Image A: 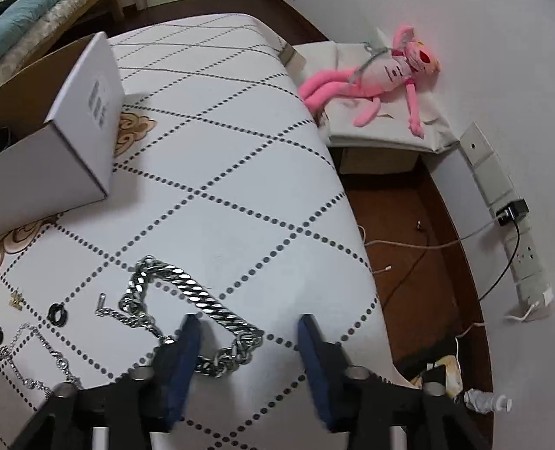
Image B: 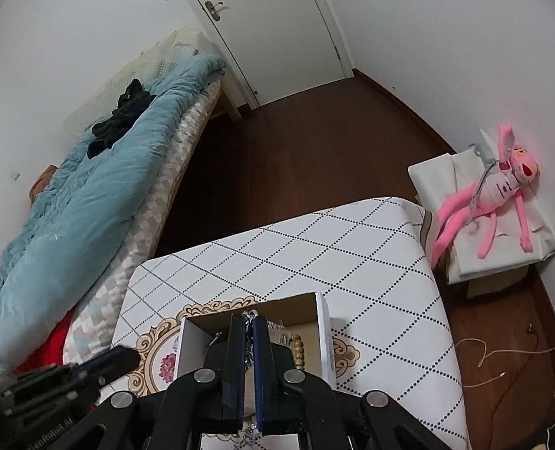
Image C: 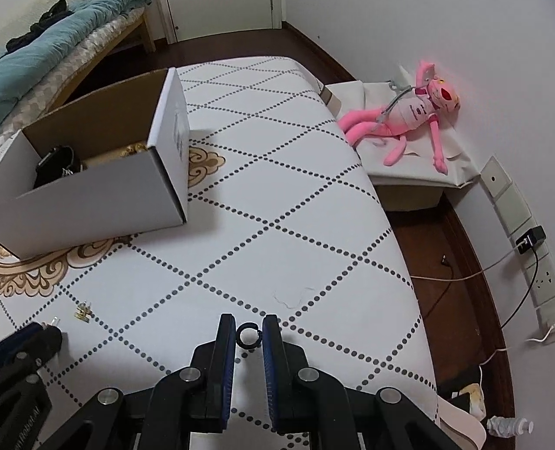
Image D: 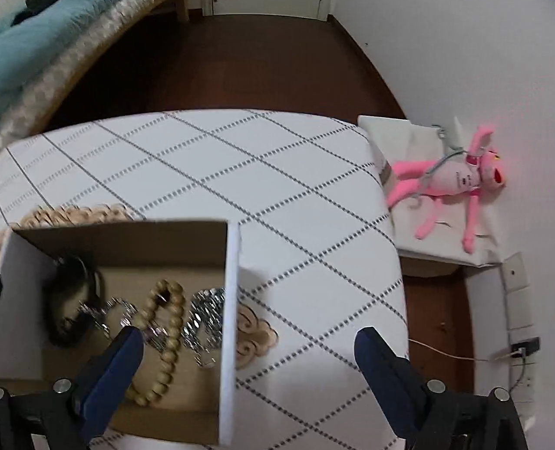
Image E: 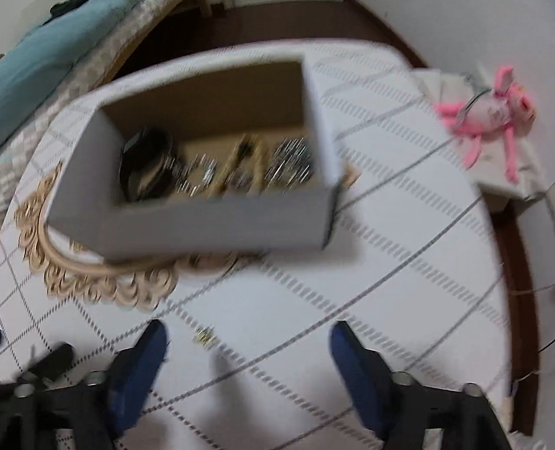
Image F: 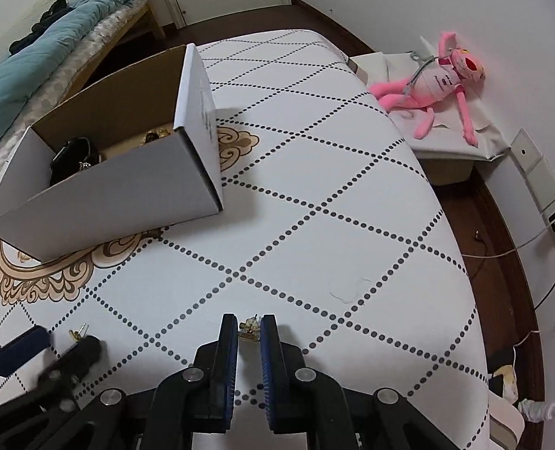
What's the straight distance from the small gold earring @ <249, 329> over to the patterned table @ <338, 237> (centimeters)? 7.0 centimeters
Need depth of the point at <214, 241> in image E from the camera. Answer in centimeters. 15.8 centimeters
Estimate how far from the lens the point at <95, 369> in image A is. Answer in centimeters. 10.0 centimeters
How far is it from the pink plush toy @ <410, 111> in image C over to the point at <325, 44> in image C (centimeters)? 96.9 centimeters
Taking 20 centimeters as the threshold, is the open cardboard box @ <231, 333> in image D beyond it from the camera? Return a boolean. False
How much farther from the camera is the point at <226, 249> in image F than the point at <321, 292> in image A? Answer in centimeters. 2.3 centimeters
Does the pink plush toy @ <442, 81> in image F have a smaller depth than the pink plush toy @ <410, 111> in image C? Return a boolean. True
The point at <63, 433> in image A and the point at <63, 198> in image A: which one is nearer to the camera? The point at <63, 433> in image A
